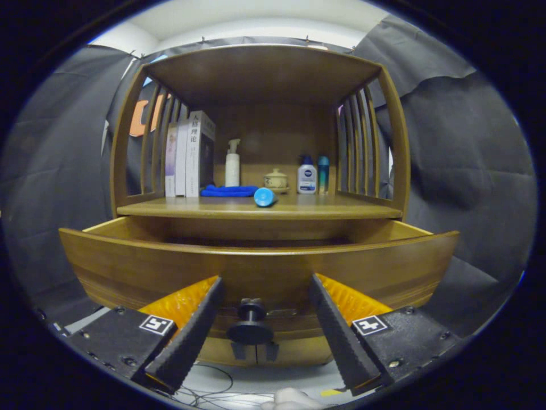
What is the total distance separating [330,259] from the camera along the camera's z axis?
0.150 meters

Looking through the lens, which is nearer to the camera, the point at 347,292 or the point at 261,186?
the point at 347,292

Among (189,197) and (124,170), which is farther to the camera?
(189,197)

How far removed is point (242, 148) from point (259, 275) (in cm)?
52.2

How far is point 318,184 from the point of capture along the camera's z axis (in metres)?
0.599

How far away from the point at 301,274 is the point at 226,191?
0.354 meters

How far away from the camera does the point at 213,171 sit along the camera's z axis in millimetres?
582

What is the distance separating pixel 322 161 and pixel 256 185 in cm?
23.5

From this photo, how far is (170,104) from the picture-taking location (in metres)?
0.388

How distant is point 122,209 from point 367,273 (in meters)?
0.390

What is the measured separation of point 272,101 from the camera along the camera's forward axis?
53.5 cm

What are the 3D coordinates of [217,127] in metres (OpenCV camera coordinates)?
(-0.189, -0.305, 0.558)

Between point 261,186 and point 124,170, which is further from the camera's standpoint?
point 261,186

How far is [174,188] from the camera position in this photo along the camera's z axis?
0.437 m

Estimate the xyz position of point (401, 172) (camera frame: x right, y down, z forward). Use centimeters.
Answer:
(23.3, -6.8, 26.7)

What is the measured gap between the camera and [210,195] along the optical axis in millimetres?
449

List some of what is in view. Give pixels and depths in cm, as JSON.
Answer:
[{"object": "small lidded pot", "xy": [276, 180], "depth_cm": 52.3}, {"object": "countertop", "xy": [298, 209], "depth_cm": 28.8}, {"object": "white lotion bottle", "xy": [307, 176], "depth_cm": 56.2}, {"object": "folded blue cloth", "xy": [228, 191], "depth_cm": 45.5}, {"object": "white pump bottle", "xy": [232, 163], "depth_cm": 53.9}]

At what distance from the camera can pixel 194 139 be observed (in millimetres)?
413
